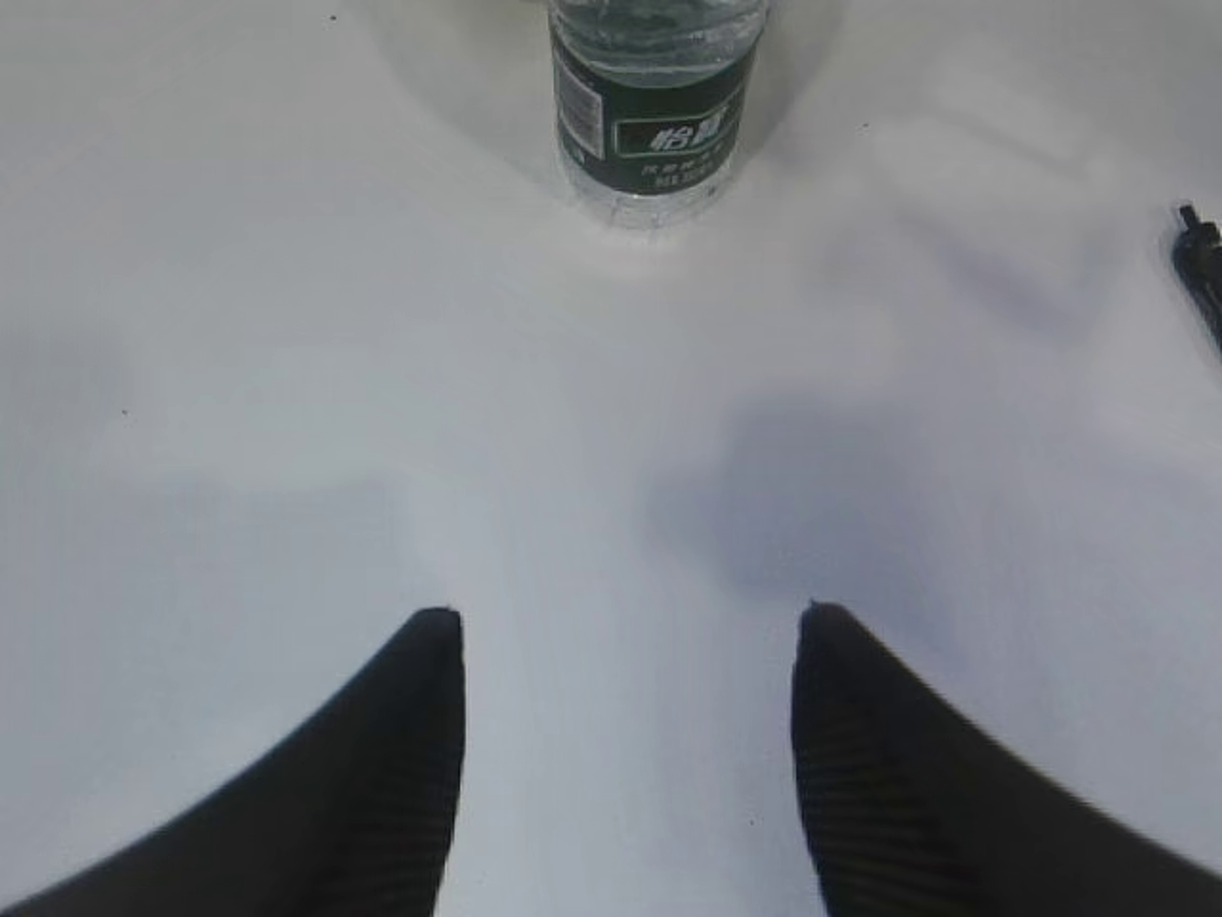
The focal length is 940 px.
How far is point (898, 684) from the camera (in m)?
0.097
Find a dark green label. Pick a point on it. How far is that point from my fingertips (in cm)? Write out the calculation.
Where the fingertips would meet: pixel (629, 674), depth ≈ 12.0 cm
Dark green label: pixel (642, 142), depth ≈ 27.5 cm
Ahead = object depth - fingertip depth = 27.5 - 12.0 = 15.5 cm
Right of the fingertips ≈ 0.7 cm
Down from the fingertips ≈ -11.5 cm
Straight-line distance = √(ahead² + right² + down²) = √(15.5² + 0.7² + (-11.5)²) = 19.3 cm
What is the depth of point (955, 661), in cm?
28.6
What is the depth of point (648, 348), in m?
0.317
